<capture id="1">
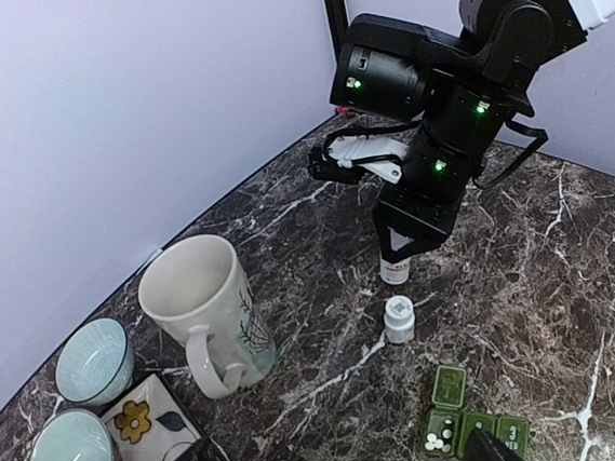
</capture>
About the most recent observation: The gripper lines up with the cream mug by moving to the left.
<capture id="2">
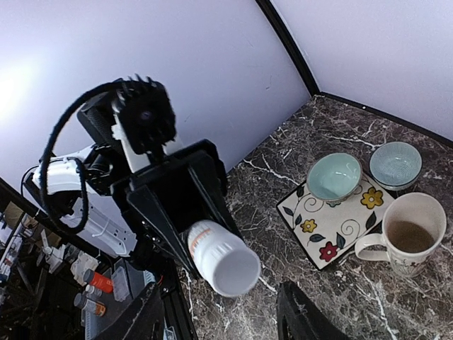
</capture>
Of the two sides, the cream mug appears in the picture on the right.
